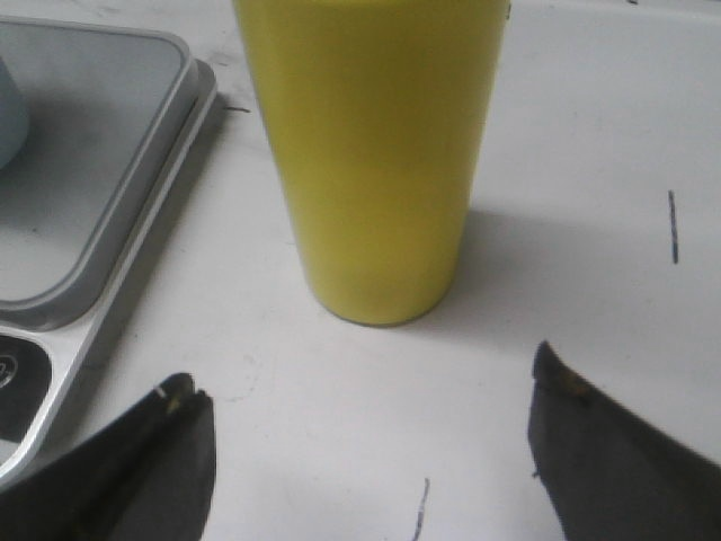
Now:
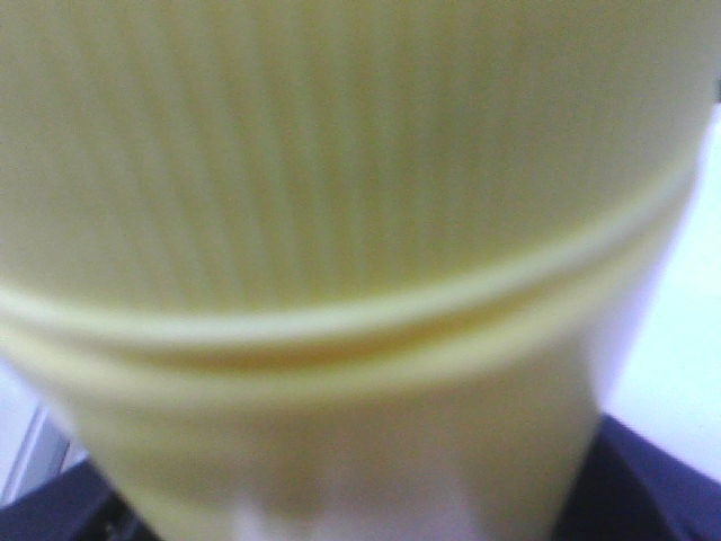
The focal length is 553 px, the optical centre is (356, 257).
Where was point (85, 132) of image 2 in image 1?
out of view
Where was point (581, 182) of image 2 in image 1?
out of view
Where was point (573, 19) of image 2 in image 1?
out of view
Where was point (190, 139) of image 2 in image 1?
out of view
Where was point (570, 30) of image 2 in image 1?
out of view
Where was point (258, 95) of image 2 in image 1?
out of view
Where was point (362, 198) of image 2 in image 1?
out of view
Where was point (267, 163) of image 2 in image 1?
out of view
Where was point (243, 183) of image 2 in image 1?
out of view
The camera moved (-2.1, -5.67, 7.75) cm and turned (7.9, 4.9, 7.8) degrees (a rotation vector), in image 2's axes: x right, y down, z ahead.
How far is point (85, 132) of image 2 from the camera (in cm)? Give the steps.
Match in image 1: out of view, so can't triangulate
Depth by eye ~ 11.1 cm
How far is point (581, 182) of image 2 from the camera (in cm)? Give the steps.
Match in image 1: out of view, so can't triangulate
Depth by eye ~ 16.2 cm
